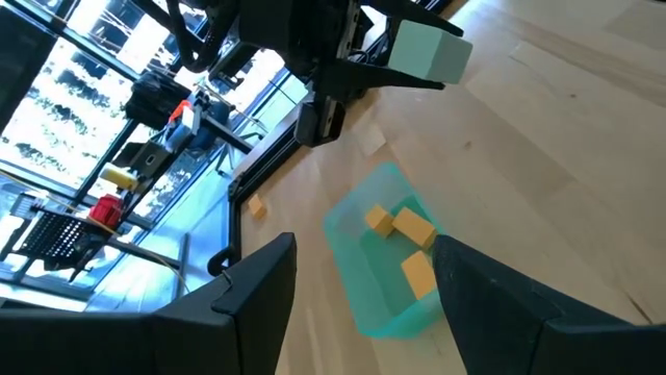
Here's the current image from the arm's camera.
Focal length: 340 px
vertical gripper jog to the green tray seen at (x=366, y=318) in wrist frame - Down: 19.7 cm.
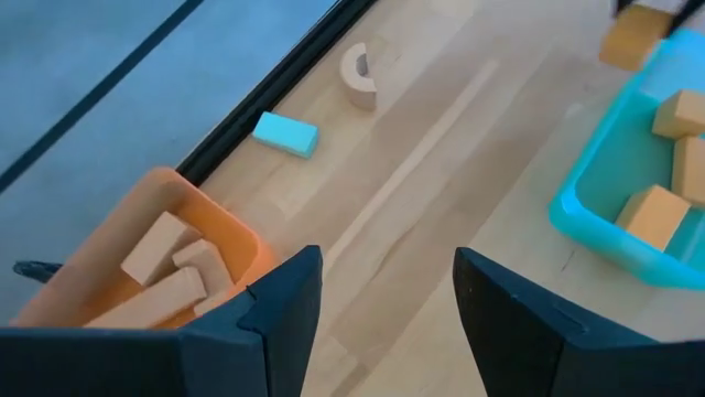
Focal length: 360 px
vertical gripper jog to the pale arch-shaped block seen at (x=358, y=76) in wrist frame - Up: 5.2 cm.
